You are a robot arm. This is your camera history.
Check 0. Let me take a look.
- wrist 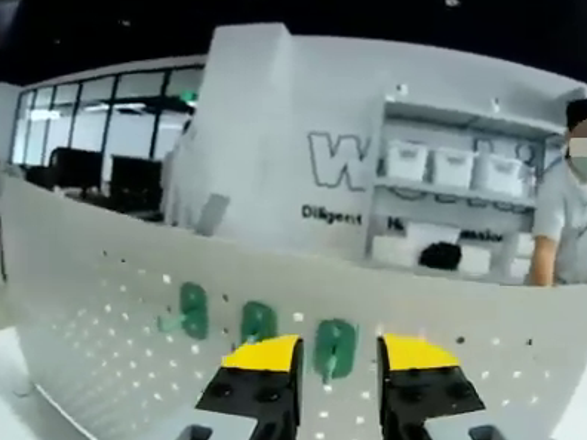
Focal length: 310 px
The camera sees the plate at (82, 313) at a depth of 0.27 meters.
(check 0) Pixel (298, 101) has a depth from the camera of 2.68 meters.
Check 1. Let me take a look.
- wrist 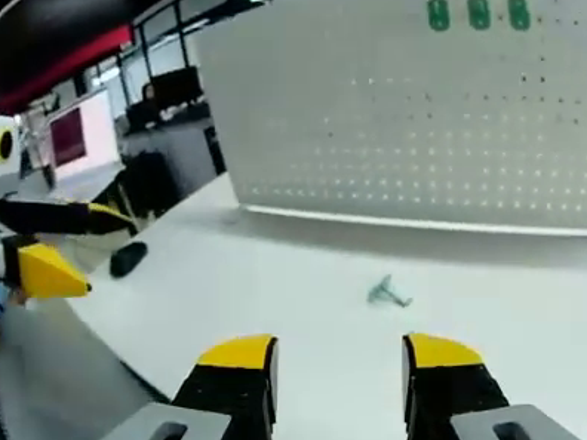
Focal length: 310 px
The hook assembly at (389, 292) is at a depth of 0.36 meters.
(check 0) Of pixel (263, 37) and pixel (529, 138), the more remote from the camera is pixel (263, 37).
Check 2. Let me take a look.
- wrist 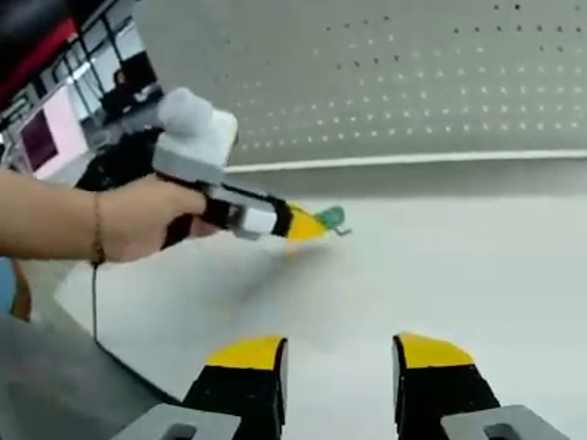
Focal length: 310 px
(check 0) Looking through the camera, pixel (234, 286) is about 0.20 meters away.
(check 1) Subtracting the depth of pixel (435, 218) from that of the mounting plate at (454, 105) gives -0.10 meters.
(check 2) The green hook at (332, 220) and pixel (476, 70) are 0.24 meters apart.
